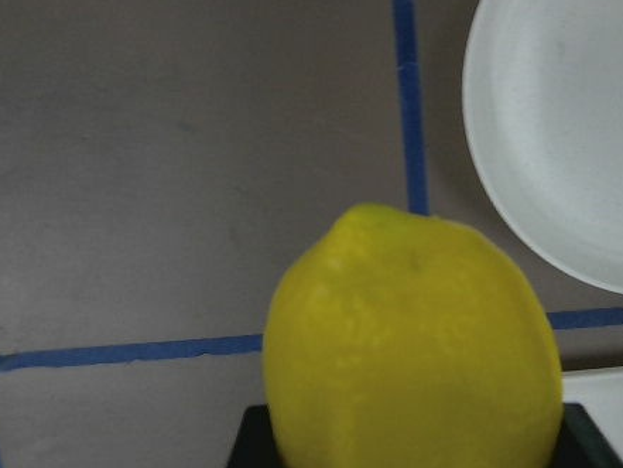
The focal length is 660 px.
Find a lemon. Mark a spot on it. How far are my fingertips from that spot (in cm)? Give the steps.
Where the fingertips would meet: pixel (412, 436), depth: about 16.0 cm
Lemon: pixel (413, 383), depth: about 12.8 cm
Ahead = object depth - fingertip depth = 12.8 - 16.0 = -3.2 cm
Right of the fingertips: about -0.2 cm
Down from the fingertips: about -2.2 cm
Straight-line distance = sqrt(ahead^2 + right^2 + down^2) = sqrt((-3.2)^2 + (-0.2)^2 + (-2.2)^2) = 3.9 cm
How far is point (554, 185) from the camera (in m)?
0.32
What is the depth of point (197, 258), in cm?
33.0
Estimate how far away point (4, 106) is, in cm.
31.0
